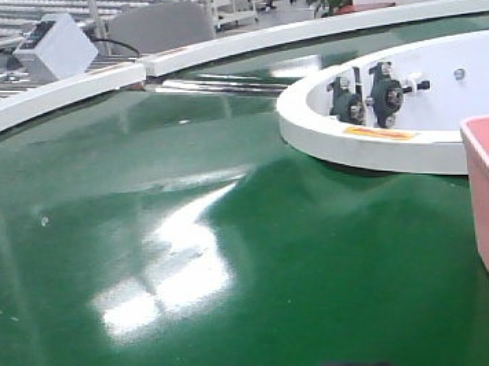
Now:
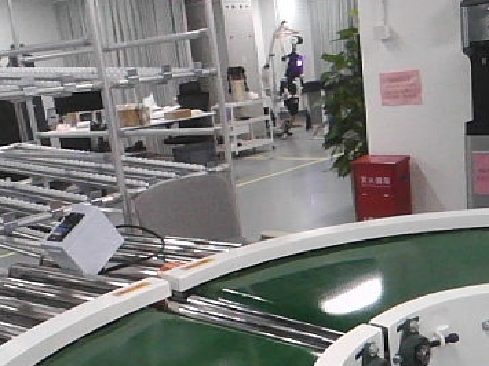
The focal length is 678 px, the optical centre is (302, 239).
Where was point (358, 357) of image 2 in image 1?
[329, 88]
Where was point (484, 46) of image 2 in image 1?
out of view
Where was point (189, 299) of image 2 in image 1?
[165, 82]
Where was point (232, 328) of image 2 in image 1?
[207, 94]
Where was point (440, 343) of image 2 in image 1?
[412, 89]
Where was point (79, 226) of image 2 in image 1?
[51, 33]
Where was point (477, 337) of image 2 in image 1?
[449, 86]
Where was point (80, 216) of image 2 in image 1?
[51, 23]
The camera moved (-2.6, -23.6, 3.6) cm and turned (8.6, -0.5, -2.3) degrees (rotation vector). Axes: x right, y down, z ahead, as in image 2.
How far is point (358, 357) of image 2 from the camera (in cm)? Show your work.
Same point in image 1: (329, 88)
Lens distortion: small
With the camera's turn undone = (329, 88) rotated by (-8.6, 0.5, 2.3) degrees = (338, 193)
Shift in y = 193 − 357 = -164 px
Pixels from centre = 193 − 239 = -46 px
Depth = (focal length × move down − pixels from centre × move ahead) / shift = (678 × (-23.6) − (-46) × 3.6) / (-164) = (-16000.8 − (-165.6)) / (-164) = -15835.2 / (-164) = 96.6 cm
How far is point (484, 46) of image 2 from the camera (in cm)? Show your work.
Same point in image 1: out of view, so can't triangulate
Estimated depth ≈ 310.4 cm
